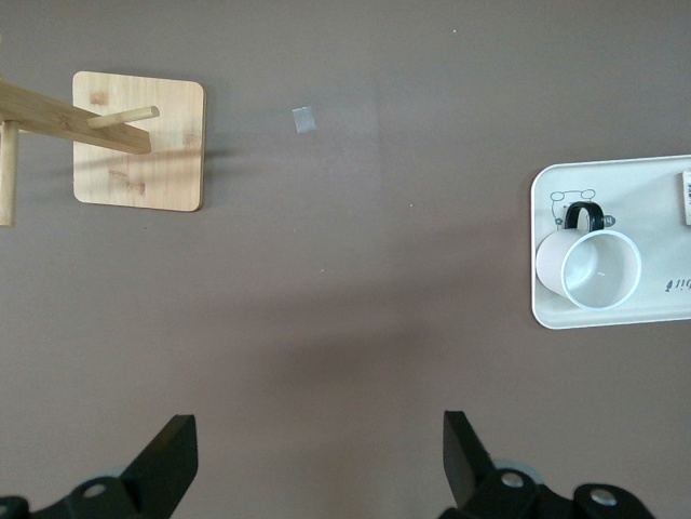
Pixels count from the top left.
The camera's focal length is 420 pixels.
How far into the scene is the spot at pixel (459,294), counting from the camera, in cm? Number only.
56.3

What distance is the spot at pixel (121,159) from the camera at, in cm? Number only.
52.2

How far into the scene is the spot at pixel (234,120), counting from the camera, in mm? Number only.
525

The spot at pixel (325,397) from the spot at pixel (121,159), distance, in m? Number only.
0.410

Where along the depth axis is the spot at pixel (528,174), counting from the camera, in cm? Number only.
54.0

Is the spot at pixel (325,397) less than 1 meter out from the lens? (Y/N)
Y

